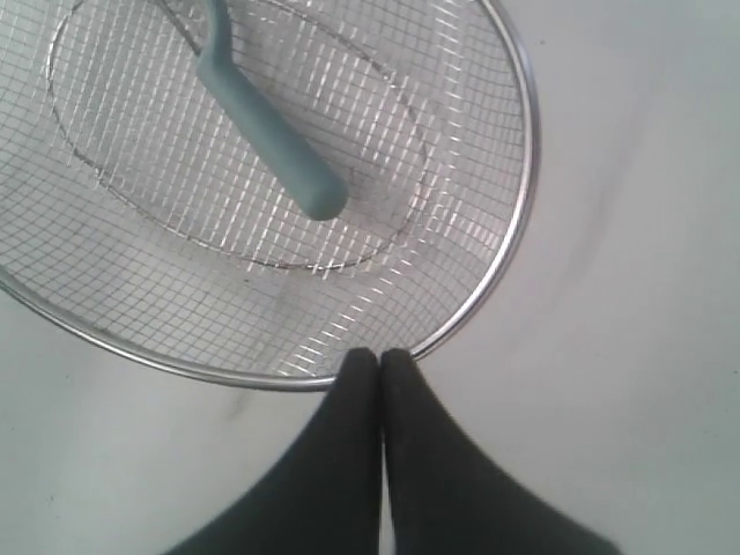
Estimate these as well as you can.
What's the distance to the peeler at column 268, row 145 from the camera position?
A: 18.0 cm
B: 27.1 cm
B

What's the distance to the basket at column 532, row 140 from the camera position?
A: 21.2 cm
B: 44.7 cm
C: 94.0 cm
A

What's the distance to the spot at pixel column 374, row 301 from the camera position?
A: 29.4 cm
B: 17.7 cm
A

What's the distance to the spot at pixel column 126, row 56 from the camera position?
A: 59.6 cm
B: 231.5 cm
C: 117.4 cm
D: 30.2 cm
D

